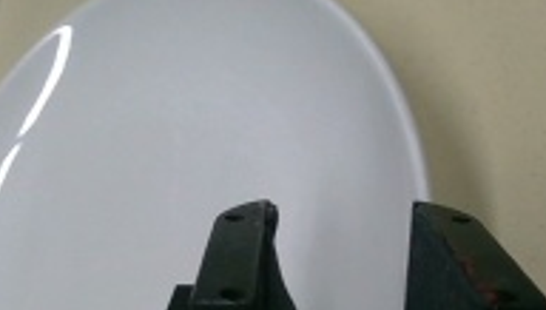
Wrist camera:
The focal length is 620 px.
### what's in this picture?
two dark gripper fingers are over a pale, shiny, rounded dish that sits on a plain beige surface.

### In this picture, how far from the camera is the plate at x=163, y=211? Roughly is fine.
About 0.19 m from the camera.

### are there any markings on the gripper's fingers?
yes, the finger on the right has some reddish marks on it.

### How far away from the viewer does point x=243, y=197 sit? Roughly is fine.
Roughly 0.18 m.

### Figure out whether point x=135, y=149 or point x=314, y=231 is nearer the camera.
Point x=314, y=231 is closer.

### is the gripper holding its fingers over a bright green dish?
no, the dish under the fingers is a pale greyish white.

